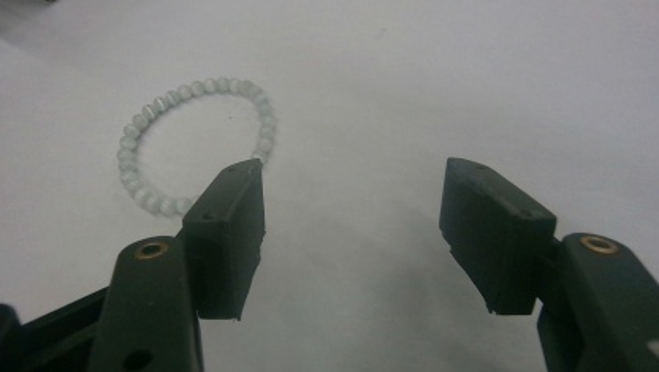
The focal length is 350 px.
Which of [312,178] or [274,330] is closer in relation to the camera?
[274,330]

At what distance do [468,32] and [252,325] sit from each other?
0.157 meters

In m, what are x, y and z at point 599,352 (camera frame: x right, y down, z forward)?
(0.040, 0.025, 0.051)

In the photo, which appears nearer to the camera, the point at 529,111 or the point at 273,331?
the point at 273,331

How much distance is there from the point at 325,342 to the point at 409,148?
7.7 centimetres

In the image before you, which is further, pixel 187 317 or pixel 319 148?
pixel 319 148

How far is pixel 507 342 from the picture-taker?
0.334 ft

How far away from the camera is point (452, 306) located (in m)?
0.107

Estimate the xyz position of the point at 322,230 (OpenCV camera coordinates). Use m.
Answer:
(-0.003, 0.016, 0.121)

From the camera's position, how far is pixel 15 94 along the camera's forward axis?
159 millimetres

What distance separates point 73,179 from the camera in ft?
0.444

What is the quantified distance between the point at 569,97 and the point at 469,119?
0.145ft

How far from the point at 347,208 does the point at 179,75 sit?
0.337ft

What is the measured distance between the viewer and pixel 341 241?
11.9cm

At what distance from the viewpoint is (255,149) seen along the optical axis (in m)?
0.134

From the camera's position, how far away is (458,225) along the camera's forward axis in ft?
0.296

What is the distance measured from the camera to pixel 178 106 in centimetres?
15.1

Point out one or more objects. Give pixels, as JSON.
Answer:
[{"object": "bracelet", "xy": [195, 144]}]
